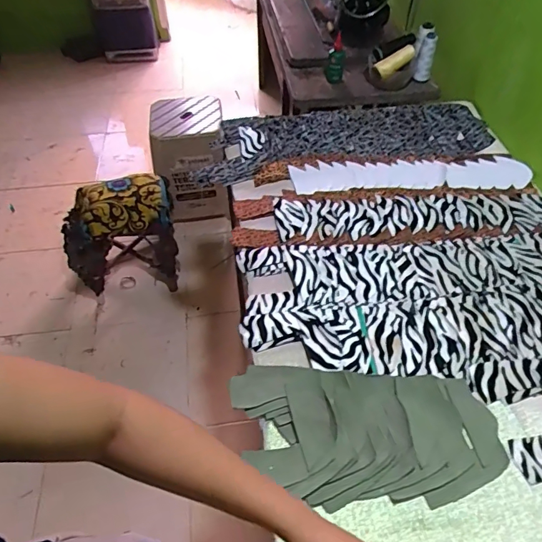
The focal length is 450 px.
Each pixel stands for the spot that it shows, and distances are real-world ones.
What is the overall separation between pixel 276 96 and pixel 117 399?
2664 mm

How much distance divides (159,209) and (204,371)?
0.585 metres

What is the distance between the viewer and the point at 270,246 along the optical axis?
31.45 inches

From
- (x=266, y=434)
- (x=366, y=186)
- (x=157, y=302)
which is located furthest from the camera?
(x=157, y=302)

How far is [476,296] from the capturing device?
71.4cm

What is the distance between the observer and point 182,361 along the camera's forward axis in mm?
1616

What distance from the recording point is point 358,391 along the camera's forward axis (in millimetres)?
603

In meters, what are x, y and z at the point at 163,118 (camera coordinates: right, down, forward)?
(-0.419, -0.591, 1.749)

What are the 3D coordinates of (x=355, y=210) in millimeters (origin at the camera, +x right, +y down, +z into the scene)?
(162, -115, 859)

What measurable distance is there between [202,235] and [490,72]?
1228mm

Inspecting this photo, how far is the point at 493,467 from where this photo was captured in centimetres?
55.6

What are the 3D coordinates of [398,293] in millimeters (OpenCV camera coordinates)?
(206, 37, 725)

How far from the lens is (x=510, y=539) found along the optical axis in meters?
0.507

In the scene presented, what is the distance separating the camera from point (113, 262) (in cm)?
175.5

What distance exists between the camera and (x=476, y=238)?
31.93 inches

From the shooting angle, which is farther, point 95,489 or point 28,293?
point 28,293

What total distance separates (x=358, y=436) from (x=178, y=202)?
1486mm

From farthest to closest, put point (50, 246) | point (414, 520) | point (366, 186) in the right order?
point (50, 246), point (366, 186), point (414, 520)

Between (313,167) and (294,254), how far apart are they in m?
0.263

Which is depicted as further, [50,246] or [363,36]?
[50,246]

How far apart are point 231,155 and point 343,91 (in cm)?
41.5

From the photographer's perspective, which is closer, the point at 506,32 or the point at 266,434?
the point at 266,434

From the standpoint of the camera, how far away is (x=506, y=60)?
101.8cm
